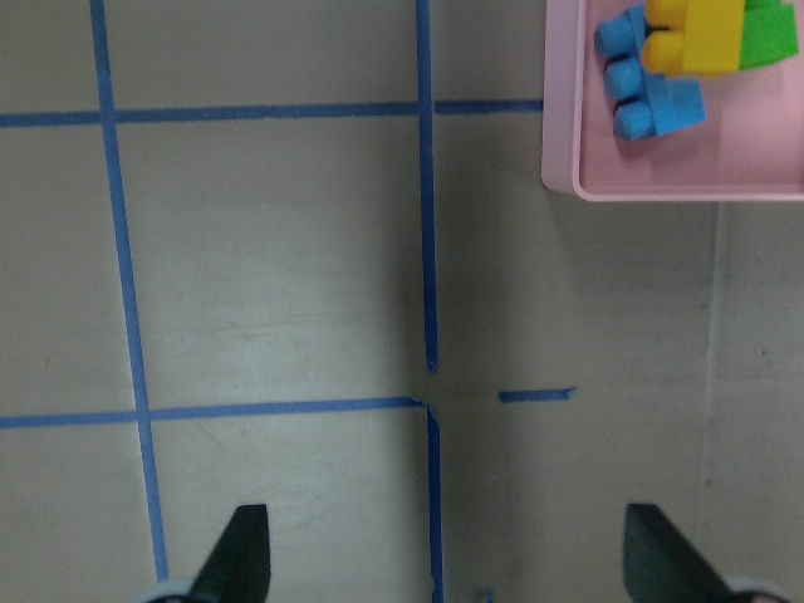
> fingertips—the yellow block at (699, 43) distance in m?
About 0.382 metres
